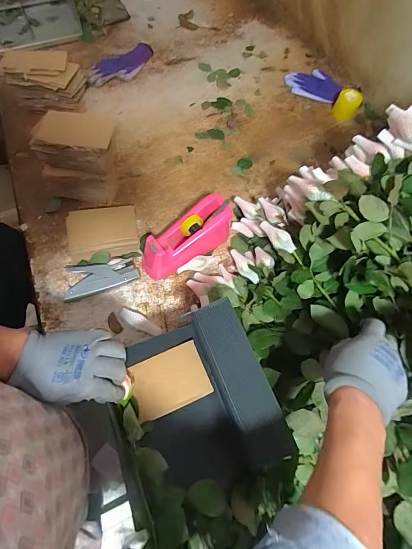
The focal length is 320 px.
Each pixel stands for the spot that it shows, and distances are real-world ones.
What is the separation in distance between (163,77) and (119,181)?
0.39 m

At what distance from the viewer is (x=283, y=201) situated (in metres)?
0.67

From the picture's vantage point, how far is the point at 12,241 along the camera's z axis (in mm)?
655

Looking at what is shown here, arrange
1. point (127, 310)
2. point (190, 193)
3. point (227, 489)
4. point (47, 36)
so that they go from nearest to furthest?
point (227, 489), point (127, 310), point (190, 193), point (47, 36)

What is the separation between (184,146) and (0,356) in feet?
2.06

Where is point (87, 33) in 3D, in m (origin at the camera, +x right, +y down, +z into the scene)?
(-0.341, -0.695, 0.843)

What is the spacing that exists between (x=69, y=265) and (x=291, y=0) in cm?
113.9

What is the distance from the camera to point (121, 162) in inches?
29.85

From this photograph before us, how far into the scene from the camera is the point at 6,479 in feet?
0.84

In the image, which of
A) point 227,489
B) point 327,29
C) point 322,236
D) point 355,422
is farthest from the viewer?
point 327,29

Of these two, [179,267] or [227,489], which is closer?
[227,489]

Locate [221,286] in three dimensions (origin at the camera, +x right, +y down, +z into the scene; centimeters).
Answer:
(2.8, 1.9, 64.2)

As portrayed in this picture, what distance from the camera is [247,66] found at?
0.93 meters

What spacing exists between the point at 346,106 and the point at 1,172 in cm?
160.6

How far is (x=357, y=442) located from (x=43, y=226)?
0.67 meters

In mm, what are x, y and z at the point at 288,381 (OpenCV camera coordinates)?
(137, 174, 577)

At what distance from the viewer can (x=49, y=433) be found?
36.5cm

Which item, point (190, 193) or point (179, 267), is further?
point (190, 193)

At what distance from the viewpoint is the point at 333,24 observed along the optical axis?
0.97 meters

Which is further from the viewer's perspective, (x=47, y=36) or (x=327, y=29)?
(x=327, y=29)

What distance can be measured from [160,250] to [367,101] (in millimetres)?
811

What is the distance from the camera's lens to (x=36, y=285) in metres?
0.66

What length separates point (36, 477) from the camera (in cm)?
29.4
